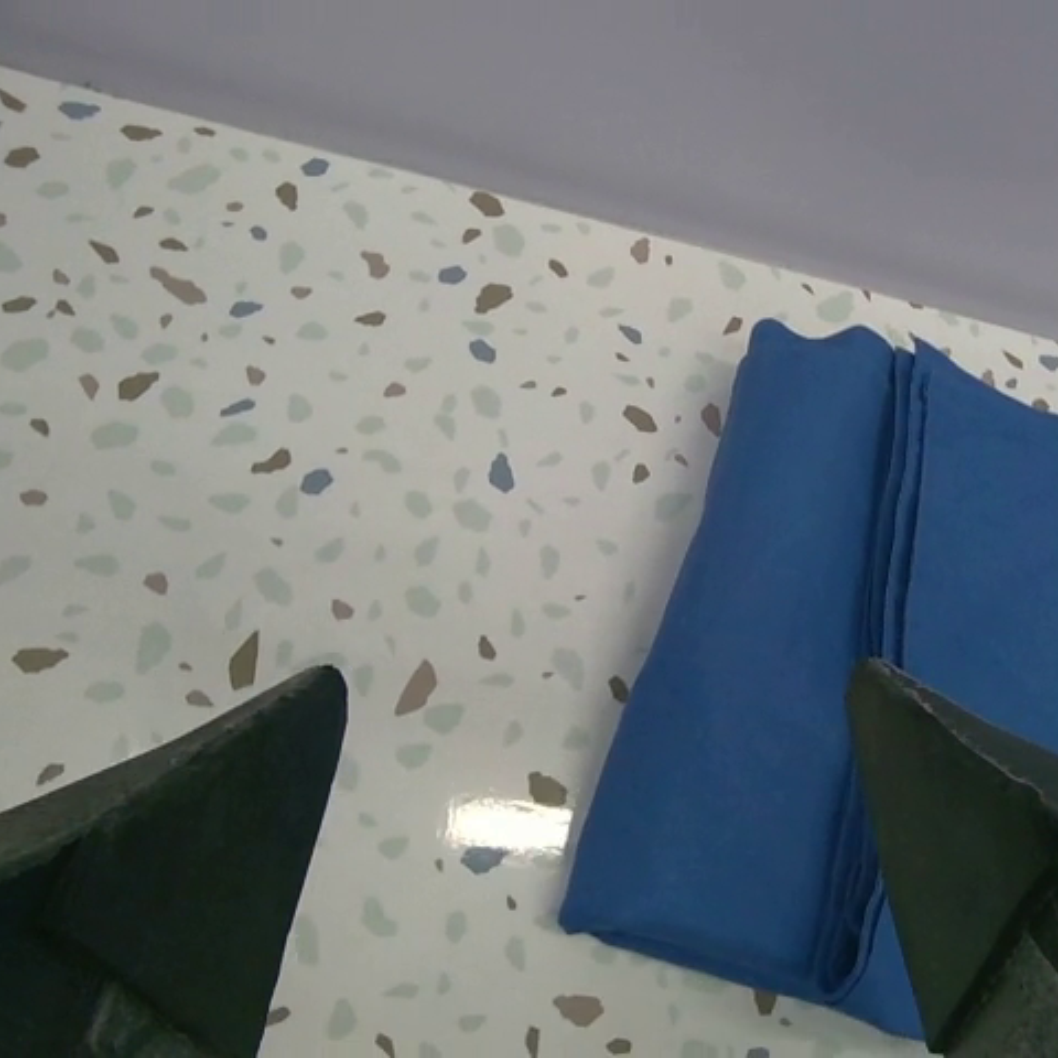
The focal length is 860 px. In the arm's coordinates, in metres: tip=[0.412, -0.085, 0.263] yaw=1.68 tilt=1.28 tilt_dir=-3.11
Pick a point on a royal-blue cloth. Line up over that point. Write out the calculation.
Royal-blue cloth: at (907, 516)
Spot straight below the gripper: (474, 825)
Error right in the image ≈ 0.178 m
Error up in the image ≈ 0.132 m
Image right, in the arm's axes = (cos(yaw), sin(yaw)) = (cos(1.68), sin(1.68)) = (-0.109, 0.994)
Image up, in the arm's axes = (-sin(yaw), cos(yaw)) = (-0.994, -0.109)
Move = error right * image right + error up * image up = 0.178 * (-0.109, 0.994) + 0.132 * (-0.994, -0.109) = (-0.151, 0.163) m
New position = tip + move = (0.412, -0.085) + (-0.151, 0.163) = (0.261, 0.078) m
Length of the move = sqrt((-0.151)^2 + 0.163^2) = 0.222 m
Lined up before moving (within 0.02 m)? 0.222 >= 0.02, so no
